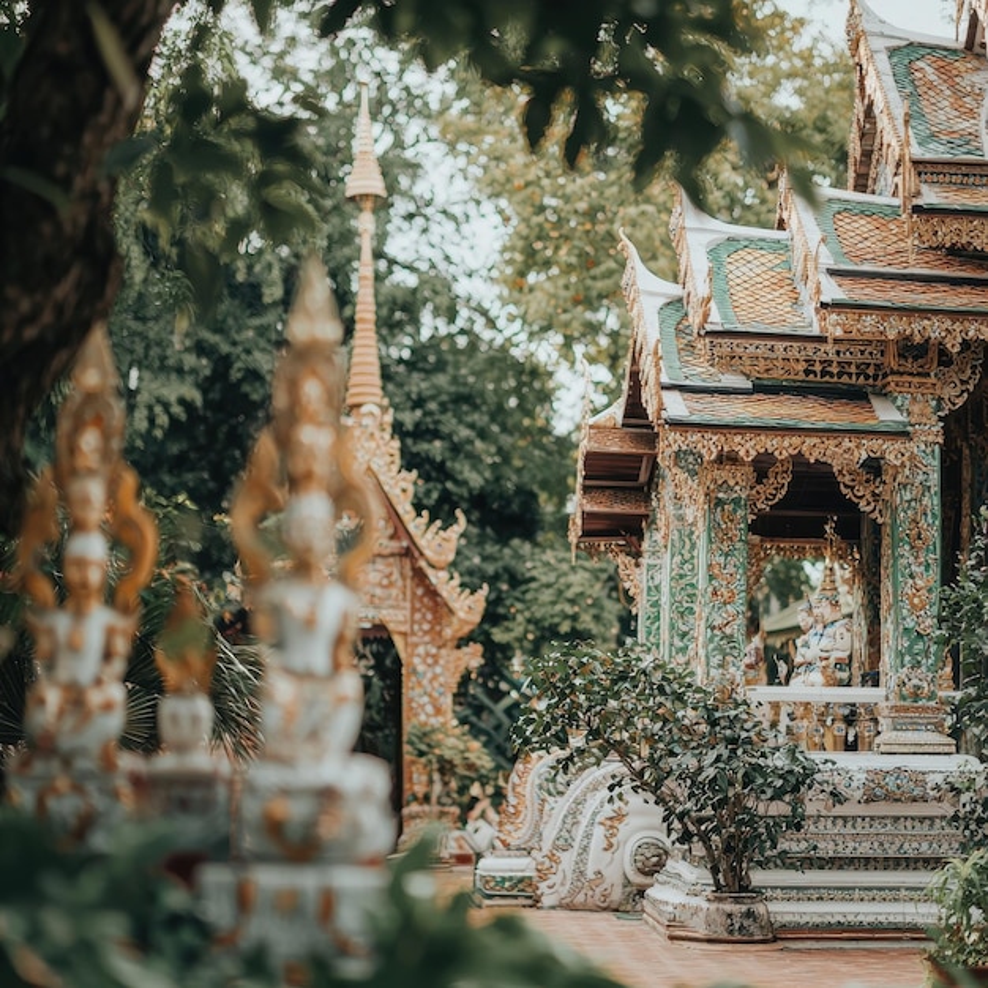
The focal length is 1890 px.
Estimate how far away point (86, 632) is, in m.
2.91
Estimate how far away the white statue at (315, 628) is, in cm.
267.2
